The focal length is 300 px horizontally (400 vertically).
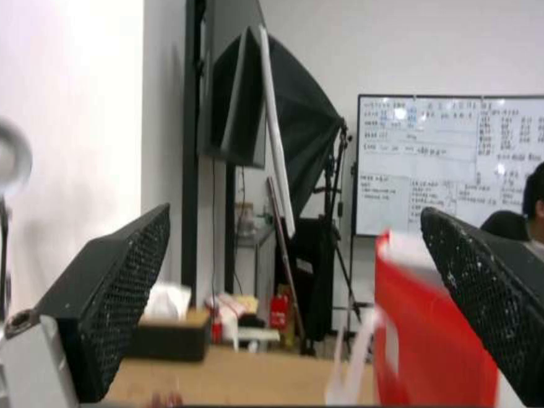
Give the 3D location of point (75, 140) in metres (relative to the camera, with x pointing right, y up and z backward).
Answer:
(-0.569, 0.137, -0.852)

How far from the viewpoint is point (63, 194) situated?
0.863 metres

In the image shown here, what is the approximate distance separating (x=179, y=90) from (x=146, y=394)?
0.723m

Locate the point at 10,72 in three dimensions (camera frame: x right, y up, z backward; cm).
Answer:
(-77.9, 29.5, -87.1)

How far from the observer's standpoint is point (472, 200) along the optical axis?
92.06 inches

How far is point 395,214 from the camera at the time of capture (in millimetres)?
2422

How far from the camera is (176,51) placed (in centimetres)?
99.8

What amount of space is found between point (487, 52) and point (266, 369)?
2.714 metres

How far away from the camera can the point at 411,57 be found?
2.490 m

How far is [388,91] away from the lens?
2519 millimetres

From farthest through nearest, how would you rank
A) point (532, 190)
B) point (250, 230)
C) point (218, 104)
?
point (250, 230)
point (532, 190)
point (218, 104)

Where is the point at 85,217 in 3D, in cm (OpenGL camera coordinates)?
(-54.1, -3.0, -85.6)

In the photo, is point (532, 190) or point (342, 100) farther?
point (342, 100)

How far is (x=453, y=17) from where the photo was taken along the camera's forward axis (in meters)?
2.440

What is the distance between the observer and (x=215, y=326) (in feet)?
3.976

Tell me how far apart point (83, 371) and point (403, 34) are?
9.498ft

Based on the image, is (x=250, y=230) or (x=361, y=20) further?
(x=361, y=20)

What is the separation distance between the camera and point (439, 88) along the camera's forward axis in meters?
2.465

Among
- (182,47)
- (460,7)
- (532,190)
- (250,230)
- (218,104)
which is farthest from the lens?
(460,7)

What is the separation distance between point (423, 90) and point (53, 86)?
8.323 ft

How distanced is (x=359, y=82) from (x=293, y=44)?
0.625m

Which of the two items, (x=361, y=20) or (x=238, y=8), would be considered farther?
(x=361, y=20)

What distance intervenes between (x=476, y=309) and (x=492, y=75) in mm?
2992
